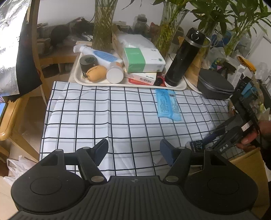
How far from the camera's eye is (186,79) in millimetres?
506

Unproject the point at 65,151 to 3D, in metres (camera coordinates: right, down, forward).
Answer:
(-0.161, 0.090, 0.252)

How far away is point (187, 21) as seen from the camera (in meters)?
0.775

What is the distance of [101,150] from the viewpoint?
0.382 feet

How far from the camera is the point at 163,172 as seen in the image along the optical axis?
27.9 centimetres

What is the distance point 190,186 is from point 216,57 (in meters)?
0.736

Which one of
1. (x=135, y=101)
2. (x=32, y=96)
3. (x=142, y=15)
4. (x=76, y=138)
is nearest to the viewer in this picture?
(x=76, y=138)

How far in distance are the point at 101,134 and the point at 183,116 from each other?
26.8cm

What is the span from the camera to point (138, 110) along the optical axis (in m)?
0.369

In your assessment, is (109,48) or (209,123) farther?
(109,48)

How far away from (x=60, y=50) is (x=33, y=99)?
0.496 meters

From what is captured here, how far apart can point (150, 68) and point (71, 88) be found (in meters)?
0.267

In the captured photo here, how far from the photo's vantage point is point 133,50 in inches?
15.56

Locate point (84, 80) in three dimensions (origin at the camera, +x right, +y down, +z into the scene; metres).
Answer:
(-0.164, -0.106, 0.380)

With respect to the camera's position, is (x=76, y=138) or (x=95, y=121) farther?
(x=95, y=121)

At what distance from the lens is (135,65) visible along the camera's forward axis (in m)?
0.379

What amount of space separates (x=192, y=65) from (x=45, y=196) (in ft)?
1.822

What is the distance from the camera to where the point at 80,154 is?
0.087 meters

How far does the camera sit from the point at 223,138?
0.743ft

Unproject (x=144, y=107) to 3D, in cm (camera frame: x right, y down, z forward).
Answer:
(3.2, -1.8, 38.3)

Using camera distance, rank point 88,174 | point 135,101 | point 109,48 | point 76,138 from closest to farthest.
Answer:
point 88,174
point 76,138
point 135,101
point 109,48

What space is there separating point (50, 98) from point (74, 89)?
0.268 ft

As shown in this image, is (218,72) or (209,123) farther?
(218,72)
